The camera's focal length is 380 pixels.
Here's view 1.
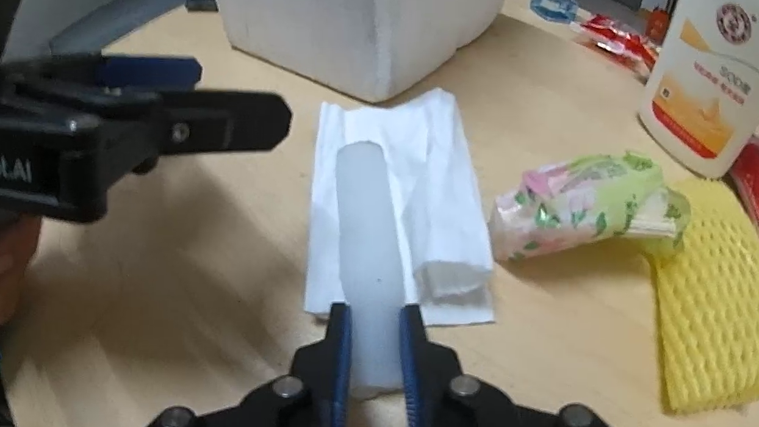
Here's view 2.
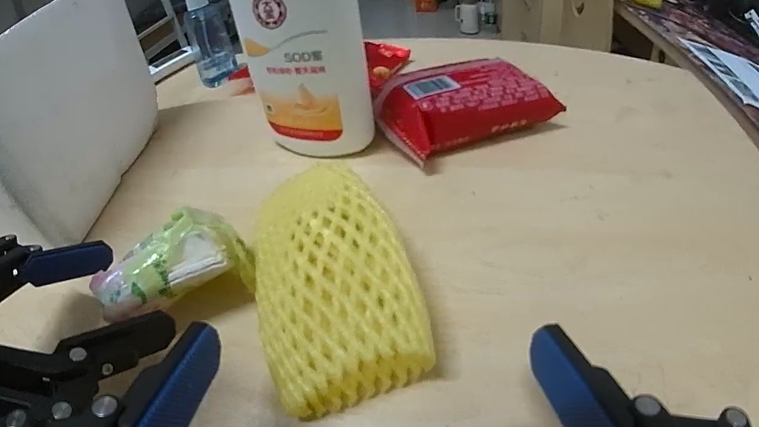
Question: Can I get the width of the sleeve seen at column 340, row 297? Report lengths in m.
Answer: 0.063

